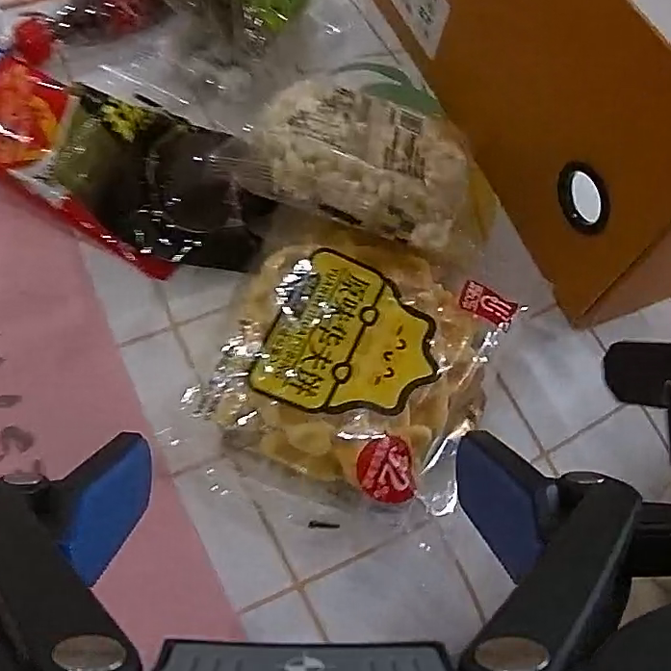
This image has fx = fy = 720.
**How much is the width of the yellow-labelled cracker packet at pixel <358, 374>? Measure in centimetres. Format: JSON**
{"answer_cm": 8.7}

